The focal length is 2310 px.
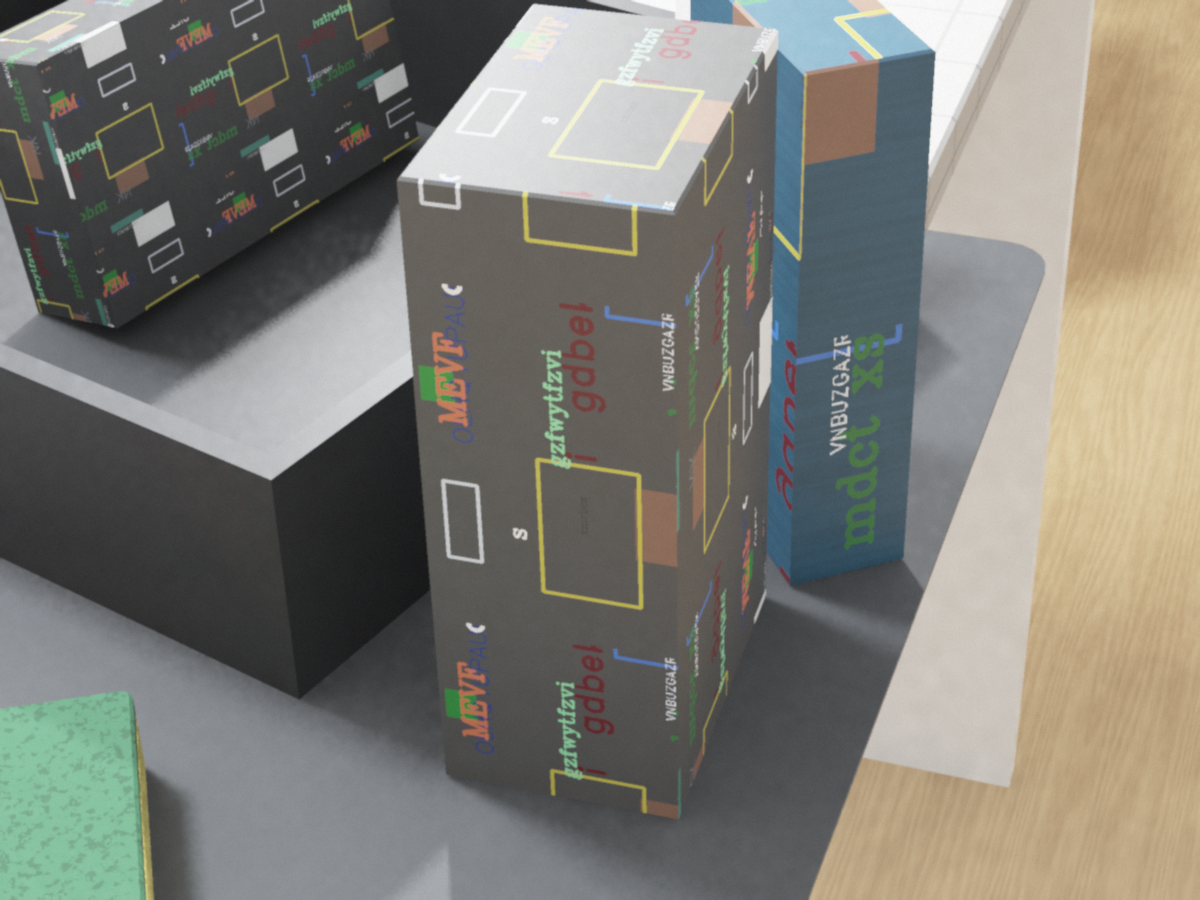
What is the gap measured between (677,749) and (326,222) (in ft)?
1.117

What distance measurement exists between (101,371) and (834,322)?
0.275 m

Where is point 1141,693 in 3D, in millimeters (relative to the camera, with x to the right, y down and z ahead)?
(383, 172, 1636)

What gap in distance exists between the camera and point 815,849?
1.934 ft

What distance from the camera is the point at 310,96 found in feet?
2.774

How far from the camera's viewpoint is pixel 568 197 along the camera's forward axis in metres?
0.503

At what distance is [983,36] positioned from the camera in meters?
0.991

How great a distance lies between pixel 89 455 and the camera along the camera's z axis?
64.3 centimetres

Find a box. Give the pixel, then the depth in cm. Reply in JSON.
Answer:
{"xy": [595, 396], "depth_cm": 53.0}

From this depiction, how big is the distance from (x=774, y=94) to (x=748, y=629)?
0.159 meters

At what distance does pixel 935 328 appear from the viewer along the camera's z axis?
0.794 metres

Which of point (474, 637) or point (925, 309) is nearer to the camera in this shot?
point (474, 637)

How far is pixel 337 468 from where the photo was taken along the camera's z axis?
0.623 metres

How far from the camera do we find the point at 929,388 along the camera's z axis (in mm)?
763

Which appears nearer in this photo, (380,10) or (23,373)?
(23,373)

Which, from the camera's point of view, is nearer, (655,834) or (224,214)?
(655,834)

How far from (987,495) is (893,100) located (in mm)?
861

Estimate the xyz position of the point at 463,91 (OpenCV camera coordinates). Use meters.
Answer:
(-0.053, -0.140, 0.903)
